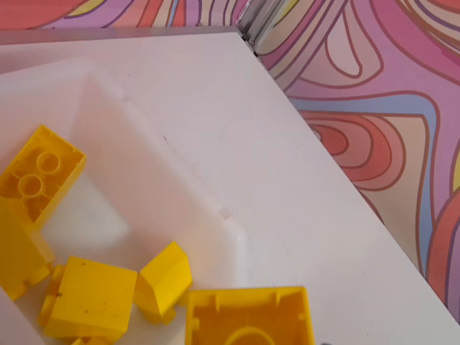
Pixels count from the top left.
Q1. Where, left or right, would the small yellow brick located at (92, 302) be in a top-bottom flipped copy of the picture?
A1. left

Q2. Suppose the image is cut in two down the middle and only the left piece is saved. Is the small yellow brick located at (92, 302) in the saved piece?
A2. yes

